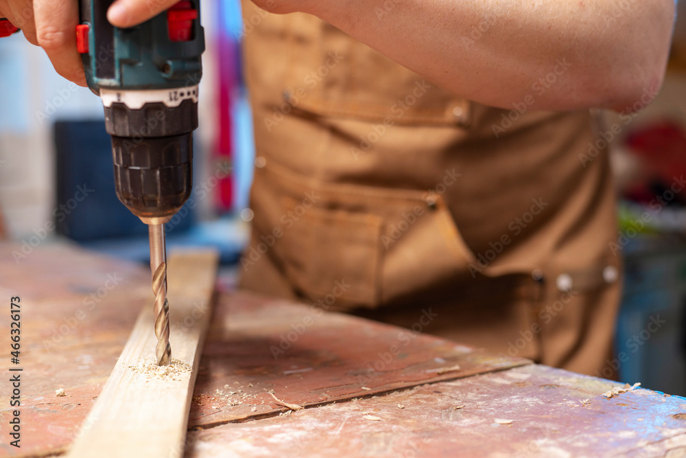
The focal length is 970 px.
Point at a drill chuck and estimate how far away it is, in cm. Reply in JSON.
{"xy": [151, 150], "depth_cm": 53.8}
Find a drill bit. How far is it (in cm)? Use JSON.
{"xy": [160, 292], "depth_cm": 56.6}
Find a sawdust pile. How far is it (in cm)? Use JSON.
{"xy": [162, 371], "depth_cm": 55.7}
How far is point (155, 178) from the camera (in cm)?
53.9
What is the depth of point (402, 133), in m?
0.754
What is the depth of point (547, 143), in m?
0.770
